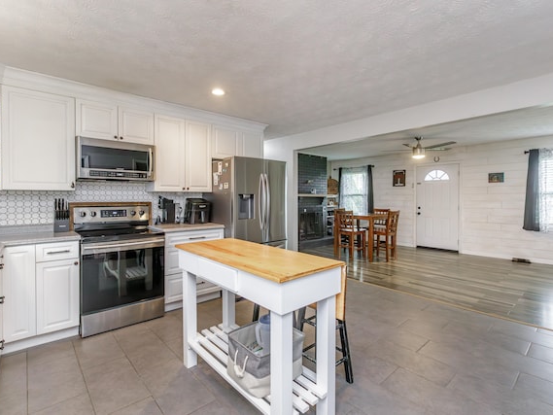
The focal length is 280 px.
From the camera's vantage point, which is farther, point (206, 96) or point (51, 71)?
point (206, 96)

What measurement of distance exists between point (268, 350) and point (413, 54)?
8.33 feet

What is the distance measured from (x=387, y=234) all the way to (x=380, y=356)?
12.0ft

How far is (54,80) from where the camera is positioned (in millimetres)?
2629

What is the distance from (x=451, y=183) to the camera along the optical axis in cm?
659

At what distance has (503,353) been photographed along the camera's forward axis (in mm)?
2363

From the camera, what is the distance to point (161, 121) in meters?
3.38

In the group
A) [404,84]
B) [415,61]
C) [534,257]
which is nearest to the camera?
[415,61]

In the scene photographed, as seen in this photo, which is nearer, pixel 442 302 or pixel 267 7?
pixel 267 7

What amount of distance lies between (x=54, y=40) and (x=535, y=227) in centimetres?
760

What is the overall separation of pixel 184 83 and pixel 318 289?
8.09ft

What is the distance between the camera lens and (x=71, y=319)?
8.13ft

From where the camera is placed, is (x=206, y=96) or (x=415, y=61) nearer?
(x=415, y=61)

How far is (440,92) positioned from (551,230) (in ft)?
14.3

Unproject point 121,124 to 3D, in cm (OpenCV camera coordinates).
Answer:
(-174, -93, 306)

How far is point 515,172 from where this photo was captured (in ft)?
18.8

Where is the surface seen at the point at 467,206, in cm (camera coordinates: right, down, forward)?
(430, -2, 637)

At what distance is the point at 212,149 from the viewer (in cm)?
386

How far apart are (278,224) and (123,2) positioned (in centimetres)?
299

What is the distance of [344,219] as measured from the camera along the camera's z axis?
6.08 metres

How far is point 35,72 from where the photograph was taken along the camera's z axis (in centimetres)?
250

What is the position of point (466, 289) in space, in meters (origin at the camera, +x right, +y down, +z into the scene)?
(2.66, 1.14, 3.95)

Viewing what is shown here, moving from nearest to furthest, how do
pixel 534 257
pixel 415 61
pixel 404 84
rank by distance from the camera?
pixel 415 61, pixel 404 84, pixel 534 257
